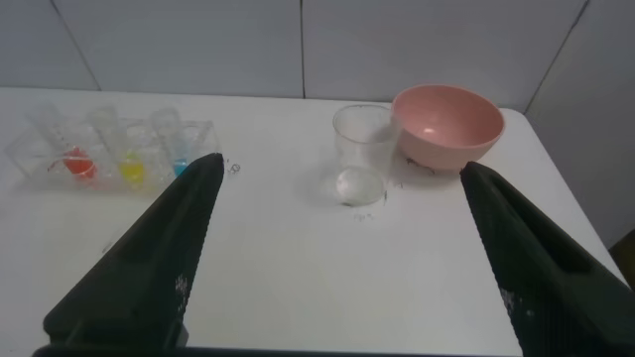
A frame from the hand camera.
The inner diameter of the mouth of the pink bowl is 6 inches.
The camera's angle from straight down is 44 deg.
